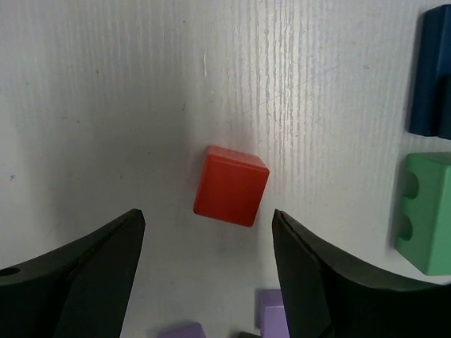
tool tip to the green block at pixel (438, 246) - 11.6 cm
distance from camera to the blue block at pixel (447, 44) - 14.3 cm
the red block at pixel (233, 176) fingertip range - 2.4 cm
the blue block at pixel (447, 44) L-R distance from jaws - right by 11.1 cm
